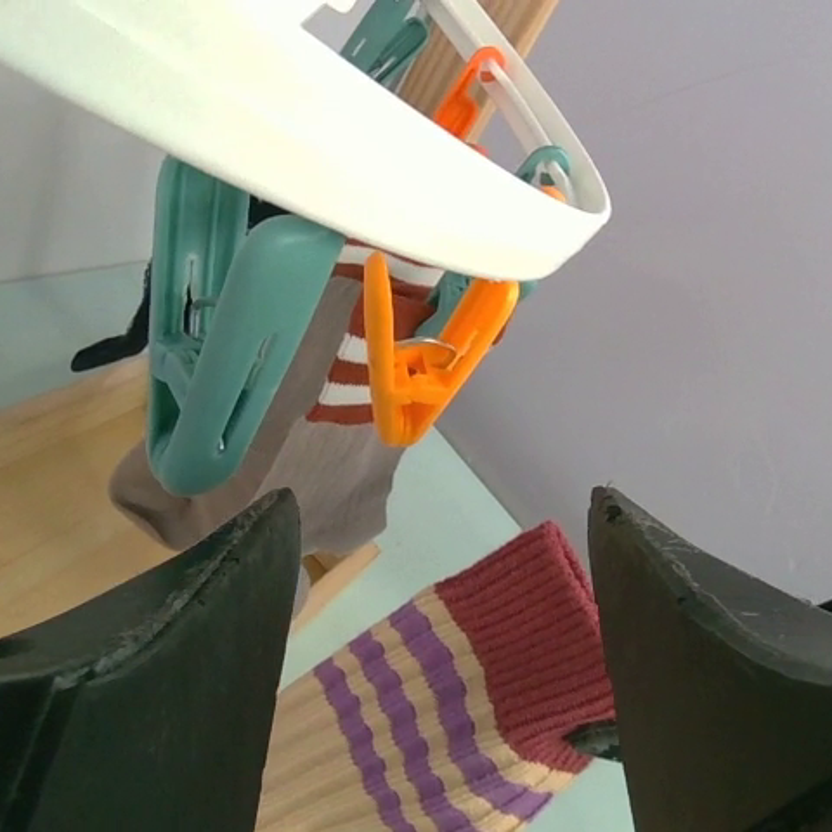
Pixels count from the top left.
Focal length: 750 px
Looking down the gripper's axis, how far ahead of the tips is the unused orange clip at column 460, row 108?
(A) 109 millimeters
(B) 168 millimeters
(B)
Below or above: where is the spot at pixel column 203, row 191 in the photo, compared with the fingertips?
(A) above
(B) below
(A)
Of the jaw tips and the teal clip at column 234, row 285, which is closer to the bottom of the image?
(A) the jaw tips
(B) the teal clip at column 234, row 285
(A)
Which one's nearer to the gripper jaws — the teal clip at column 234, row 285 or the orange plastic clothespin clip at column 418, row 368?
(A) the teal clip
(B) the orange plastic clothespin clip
(B)
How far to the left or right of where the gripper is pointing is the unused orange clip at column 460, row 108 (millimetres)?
Right by 5 millimeters
